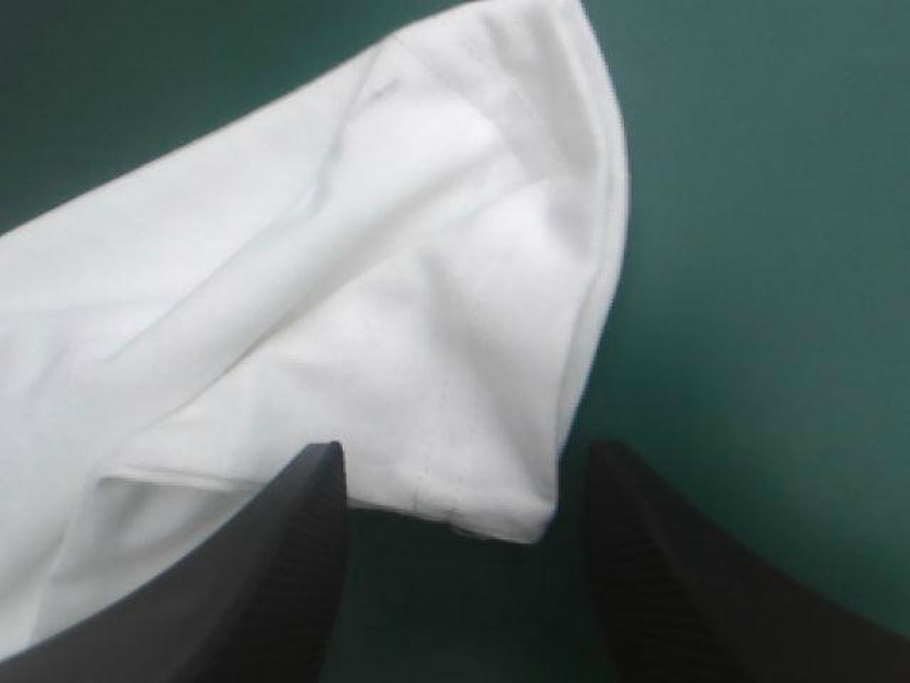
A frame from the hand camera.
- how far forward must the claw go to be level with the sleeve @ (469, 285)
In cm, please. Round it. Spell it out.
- Two centimetres
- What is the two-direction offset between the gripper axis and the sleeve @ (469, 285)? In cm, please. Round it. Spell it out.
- Zero centimetres to the right, three centimetres up
